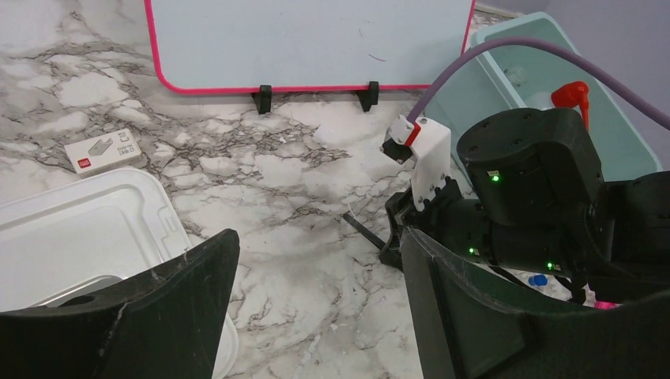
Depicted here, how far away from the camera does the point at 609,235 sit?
214mm

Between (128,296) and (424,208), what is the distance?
0.26m

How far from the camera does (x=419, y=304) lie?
0.392 feet

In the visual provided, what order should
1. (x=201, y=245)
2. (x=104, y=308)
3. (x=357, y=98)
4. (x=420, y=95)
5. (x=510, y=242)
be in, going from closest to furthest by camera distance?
(x=104, y=308), (x=201, y=245), (x=510, y=242), (x=357, y=98), (x=420, y=95)

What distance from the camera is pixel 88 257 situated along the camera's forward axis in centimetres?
28.7

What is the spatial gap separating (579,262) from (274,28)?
1.171 ft

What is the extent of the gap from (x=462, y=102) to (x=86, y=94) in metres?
0.44

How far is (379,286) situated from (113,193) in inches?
11.48

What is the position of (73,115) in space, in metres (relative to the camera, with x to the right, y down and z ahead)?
(-0.260, -0.077, 0.332)

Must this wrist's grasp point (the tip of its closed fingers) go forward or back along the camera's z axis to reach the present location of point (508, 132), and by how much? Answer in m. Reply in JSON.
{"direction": "forward", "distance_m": 0.067}

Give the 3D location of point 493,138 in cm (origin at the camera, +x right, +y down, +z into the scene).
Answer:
(10.1, -3.6, 22.1)

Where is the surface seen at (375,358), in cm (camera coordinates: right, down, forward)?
(4.1, 17.9, 36.8)

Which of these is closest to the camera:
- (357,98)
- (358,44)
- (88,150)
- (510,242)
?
(510,242)

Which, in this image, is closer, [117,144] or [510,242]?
[510,242]

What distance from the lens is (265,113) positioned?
420 mm

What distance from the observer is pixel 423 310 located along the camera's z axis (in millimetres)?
114

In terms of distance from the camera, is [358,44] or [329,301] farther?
[358,44]

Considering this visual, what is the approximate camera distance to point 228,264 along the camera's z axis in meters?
0.13

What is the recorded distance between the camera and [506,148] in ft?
0.67

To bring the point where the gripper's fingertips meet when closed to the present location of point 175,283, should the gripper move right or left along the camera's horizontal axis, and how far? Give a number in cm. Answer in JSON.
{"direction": "left", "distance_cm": 3.5}

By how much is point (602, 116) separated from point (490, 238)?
387 millimetres

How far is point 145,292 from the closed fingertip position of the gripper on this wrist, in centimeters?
7.9

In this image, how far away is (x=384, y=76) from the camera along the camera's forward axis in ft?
1.53

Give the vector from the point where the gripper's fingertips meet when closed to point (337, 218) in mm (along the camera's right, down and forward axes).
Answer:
(7, 11, 260)

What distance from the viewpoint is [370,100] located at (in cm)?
46.4

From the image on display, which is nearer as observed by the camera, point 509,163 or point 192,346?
point 192,346

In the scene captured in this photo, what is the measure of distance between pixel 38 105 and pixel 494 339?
0.42m
